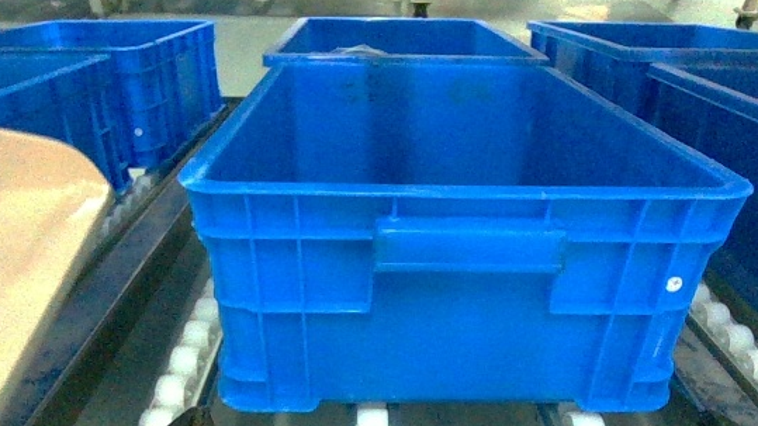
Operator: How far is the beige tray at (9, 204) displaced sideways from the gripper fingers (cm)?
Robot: left: 20.7 centimetres
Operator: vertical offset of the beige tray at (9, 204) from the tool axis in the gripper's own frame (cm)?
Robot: down: 4.2 centimetres
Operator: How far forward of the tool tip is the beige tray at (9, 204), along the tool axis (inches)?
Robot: 8.0 inches
